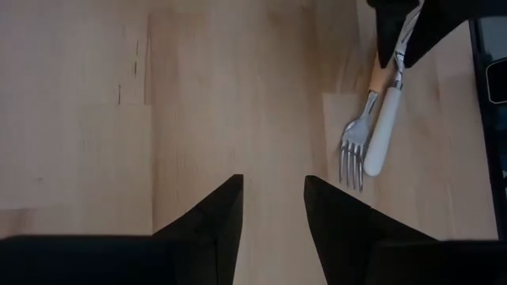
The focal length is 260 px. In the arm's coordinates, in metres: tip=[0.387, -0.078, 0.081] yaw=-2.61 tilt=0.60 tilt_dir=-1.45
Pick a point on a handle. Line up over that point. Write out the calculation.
Handle: pixel (381, 138)
Going straight down, the gripper lands at: (238, 192)
Offset right in the image ≈ 0.127 m
Offset up in the image ≈ 0.047 m
Image right, in the arm's axes = (cos(yaw), sin(yaw)) = (cos(-2.61), sin(-2.61)) = (-0.862, -0.507)
Image up, in the arm's axes = (-sin(yaw), cos(yaw)) = (0.507, -0.862)
Move = offset right * image right + offset up * image up = 0.127 * (-0.862, -0.507) + 0.047 * (0.507, -0.862) = (-0.086, -0.105) m
Target = tip + move = (0.387, -0.078) + (-0.086, -0.105) = (0.301, -0.183) m
Length of the move = sqrt((-0.086)^2 + (-0.105)^2) = 0.136 m
Already lined up (within 0.02 m)? 0.136 >= 0.02, so no
